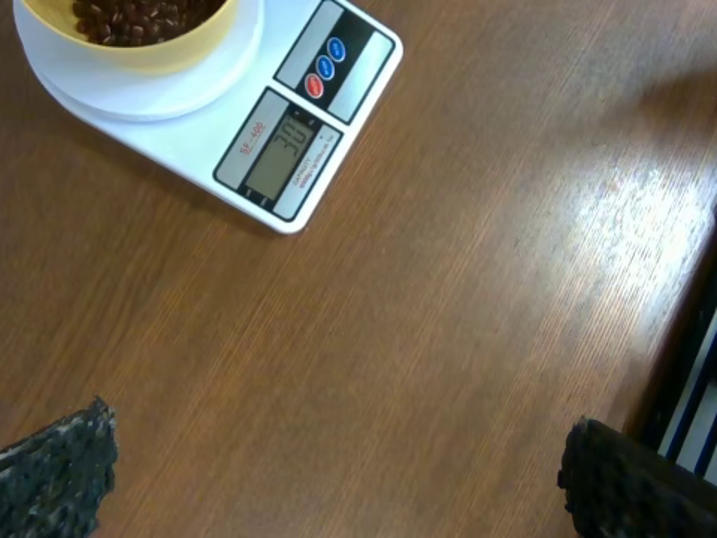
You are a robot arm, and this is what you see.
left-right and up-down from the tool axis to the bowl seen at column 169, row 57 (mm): left 92; up 61
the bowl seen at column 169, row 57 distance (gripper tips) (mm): 232
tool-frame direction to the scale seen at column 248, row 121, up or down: up
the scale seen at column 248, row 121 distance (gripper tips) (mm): 242
